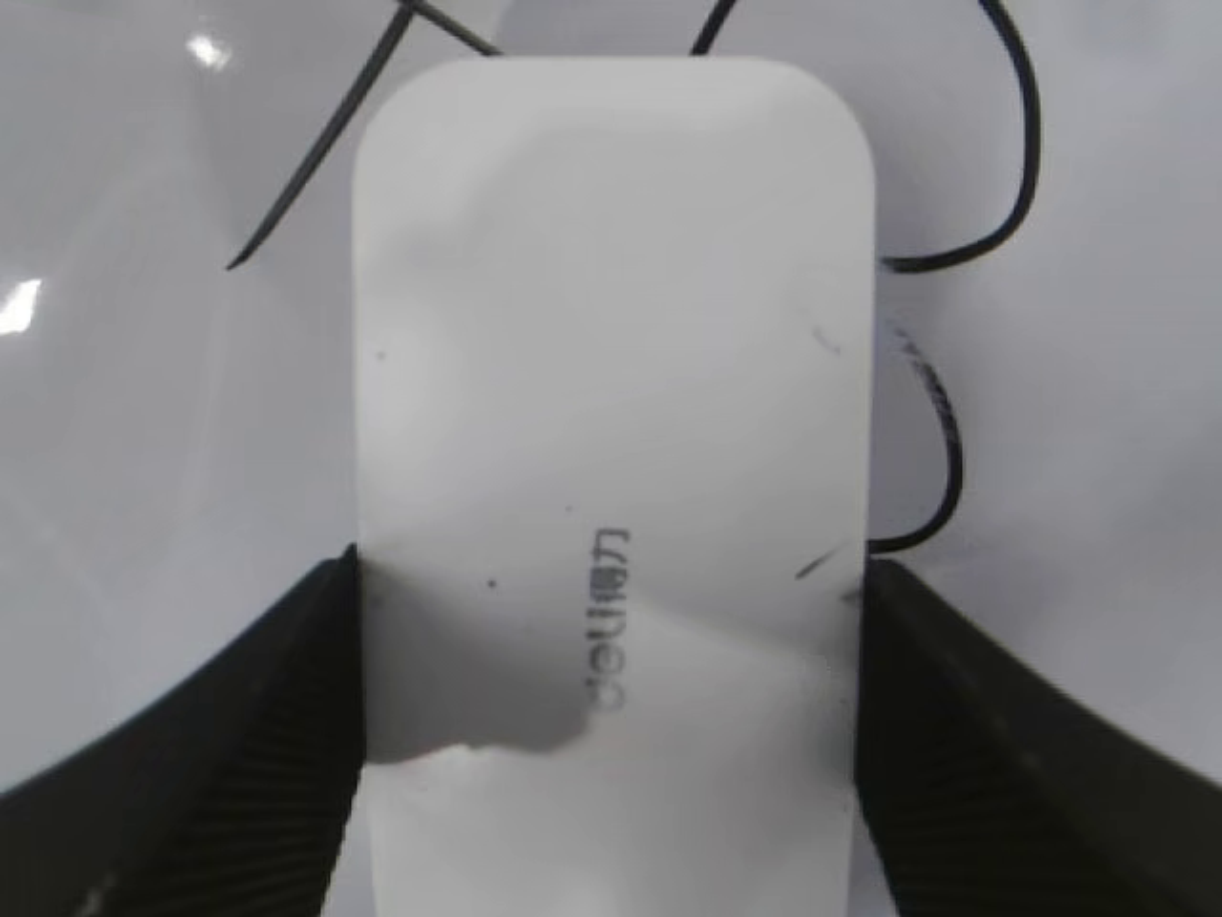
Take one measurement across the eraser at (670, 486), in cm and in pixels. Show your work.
Physical span ~ 6.1 cm
Opposite edges: (358, 486), (867, 486)
Span in the image = 867 - 358 = 509 px
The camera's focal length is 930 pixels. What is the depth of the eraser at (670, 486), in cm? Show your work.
Depth = focal length * physical span / span in the image = 930 * 6.1 / 509 = 11.1 cm
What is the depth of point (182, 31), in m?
0.14
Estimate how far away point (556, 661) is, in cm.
11.2
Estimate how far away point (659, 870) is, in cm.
11.4
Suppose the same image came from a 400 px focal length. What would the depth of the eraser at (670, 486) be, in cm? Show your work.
Depth = focal length * physical span / span in the image = 400 * 6.1 / 509 = 4.8 cm
